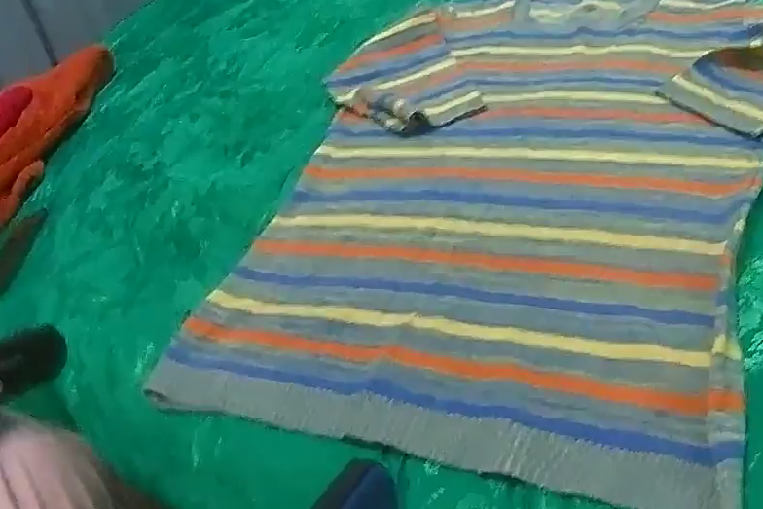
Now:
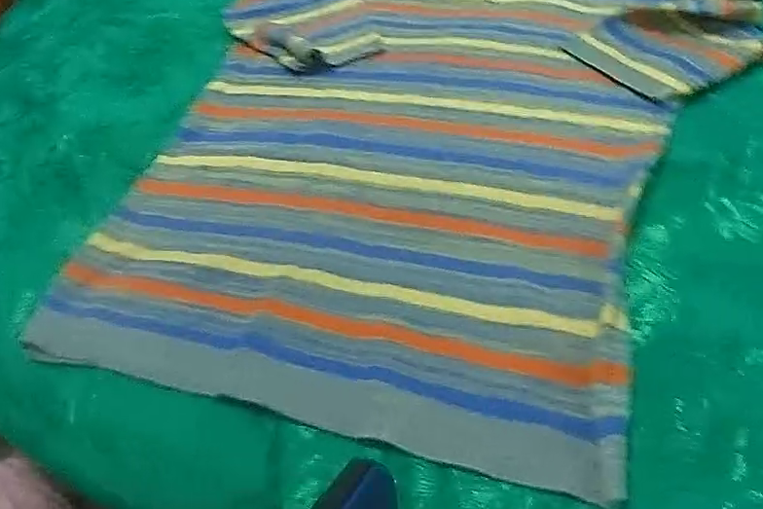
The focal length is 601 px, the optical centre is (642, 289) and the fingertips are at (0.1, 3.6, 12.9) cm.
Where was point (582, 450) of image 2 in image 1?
[701, 476]
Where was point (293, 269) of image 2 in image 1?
[412, 317]
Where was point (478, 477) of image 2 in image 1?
[599, 505]
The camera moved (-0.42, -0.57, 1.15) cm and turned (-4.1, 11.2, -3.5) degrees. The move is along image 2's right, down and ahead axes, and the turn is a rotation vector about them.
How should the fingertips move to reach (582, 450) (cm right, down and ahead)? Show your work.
In image 1: (701, 476)
Lens distortion: too large to triangulate
Estimated depth ≈ 27.4 cm
Right of the camera ≈ -2.8 cm
Down from the camera ≈ 7.6 cm
From the fingertips = (right, down, depth) − fingertips = (-2.8, 7.6, 27.4) − (0.1, 3.6, 12.9) = (-2.9, 4.0, 14.5) cm
Between the fingers? no
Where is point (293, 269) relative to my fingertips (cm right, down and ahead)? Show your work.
In image 1: (412, 317)
Lens distortion: too large to triangulate
Estimated depth ≈ 30.2 cm
Right of the camera ≈ -20.0 cm
Down from the camera ≈ -1.2 cm
From the fingertips = (right, down, depth) − fingertips = (-20.0, -1.2, 30.2) − (0.1, 3.6, 12.9) = (-20.1, -4.8, 17.3) cm
Between the fingers? no
